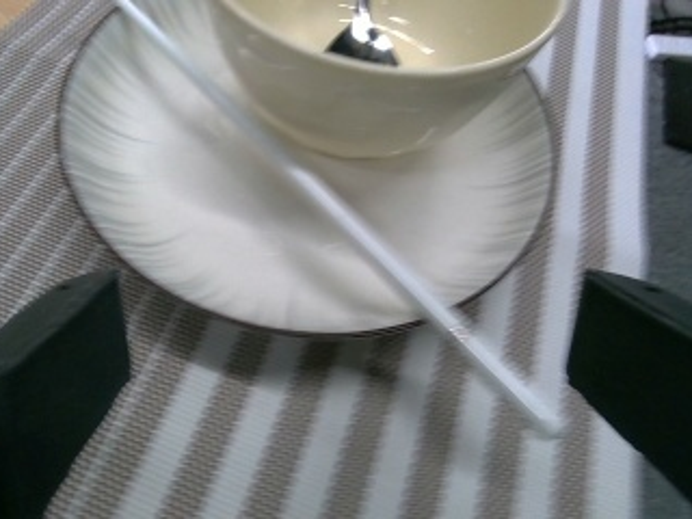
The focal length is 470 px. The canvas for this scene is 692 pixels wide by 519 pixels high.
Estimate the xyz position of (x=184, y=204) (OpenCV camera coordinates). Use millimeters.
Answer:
(-60, -21, 170)

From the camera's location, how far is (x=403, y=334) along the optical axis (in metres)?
0.170

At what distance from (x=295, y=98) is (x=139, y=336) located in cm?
9.4

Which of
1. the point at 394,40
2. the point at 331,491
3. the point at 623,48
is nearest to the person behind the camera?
the point at 331,491

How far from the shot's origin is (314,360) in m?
0.160

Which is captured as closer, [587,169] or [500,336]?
[500,336]

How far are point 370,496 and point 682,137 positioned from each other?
1301 millimetres

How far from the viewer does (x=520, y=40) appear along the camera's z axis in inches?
6.28

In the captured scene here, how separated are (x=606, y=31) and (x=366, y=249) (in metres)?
0.210

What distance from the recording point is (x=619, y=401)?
8.4cm

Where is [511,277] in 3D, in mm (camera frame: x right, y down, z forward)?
(63, 7, 188)

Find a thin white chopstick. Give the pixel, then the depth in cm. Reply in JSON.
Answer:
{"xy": [355, 232], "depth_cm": 17.3}

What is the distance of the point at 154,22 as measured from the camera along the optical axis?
18.9 cm

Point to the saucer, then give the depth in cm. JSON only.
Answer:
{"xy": [171, 217], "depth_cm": 16.6}

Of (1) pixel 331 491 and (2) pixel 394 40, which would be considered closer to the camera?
(1) pixel 331 491

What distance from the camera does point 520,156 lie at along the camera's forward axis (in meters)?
0.188

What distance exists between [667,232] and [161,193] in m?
1.111

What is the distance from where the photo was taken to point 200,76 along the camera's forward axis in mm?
194

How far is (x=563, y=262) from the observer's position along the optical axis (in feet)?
0.640

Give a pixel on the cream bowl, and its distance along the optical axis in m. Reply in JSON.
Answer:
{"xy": [366, 102], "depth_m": 0.136}
